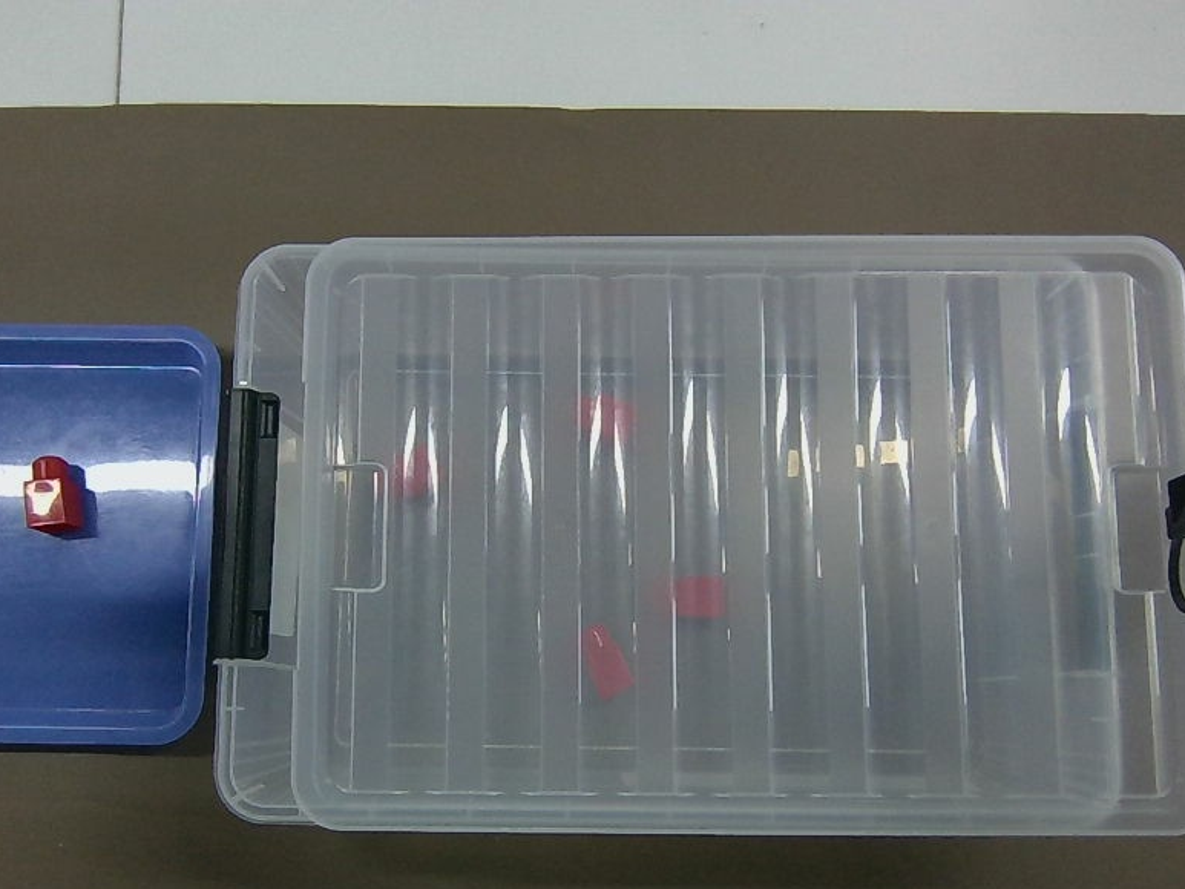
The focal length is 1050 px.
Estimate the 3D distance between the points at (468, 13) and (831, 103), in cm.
32.5
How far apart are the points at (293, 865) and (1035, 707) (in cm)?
55.9
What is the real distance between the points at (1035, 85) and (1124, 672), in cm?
53.6
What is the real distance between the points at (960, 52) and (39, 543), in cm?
88.3
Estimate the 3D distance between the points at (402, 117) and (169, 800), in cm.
59.8
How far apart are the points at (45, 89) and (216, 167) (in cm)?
17.3
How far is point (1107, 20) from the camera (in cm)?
91.3
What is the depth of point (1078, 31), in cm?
91.3
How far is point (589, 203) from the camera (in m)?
0.89
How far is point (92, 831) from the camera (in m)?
0.83
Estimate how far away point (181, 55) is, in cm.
91.0
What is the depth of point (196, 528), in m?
0.83
